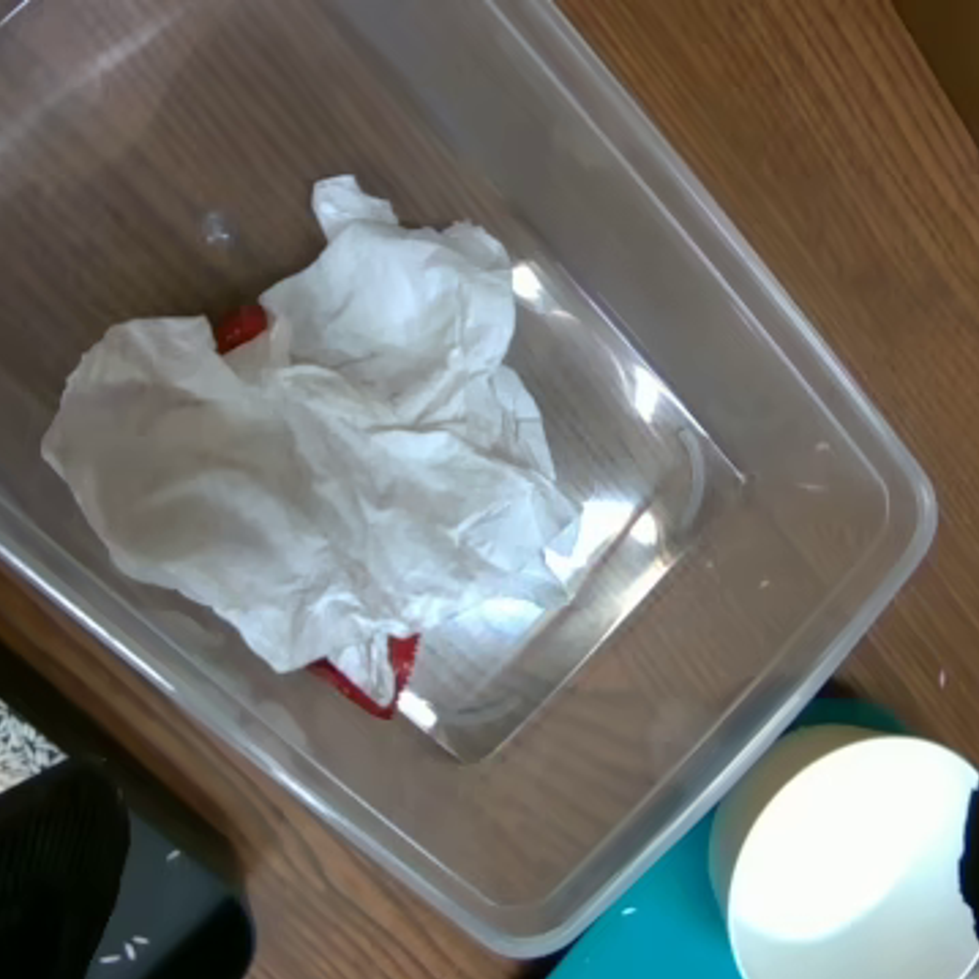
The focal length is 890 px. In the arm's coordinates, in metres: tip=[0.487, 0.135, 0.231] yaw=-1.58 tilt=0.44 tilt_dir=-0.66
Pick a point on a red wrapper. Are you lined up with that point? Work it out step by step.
Red wrapper: pixel (399, 661)
Where the gripper would land: (383, 545)
Error right in the picture: about 0.004 m
Error up in the picture: about -0.038 m
Picture right, in the arm's axes = (cos(yaw), sin(yaw)) = (cos(-1.58), sin(-1.58)) = (-0.009, -1.000)
Picture up, in the arm's axes = (-sin(yaw), cos(yaw)) = (1.000, -0.009)
Move = error right * picture right + error up * picture up = 0.004 * (-0.009, -1.000) + (-0.038) * (1.000, -0.009) = (-0.038, -0.004) m
New position = tip + move = (0.487, 0.135) + (-0.038, -0.004) = (0.449, 0.131) m
Length of the move = sqrt((-0.038)^2 + (-0.004)^2) = 0.038 m
Lined up (within 0.02 m)? 0.038 >= 0.02, so no
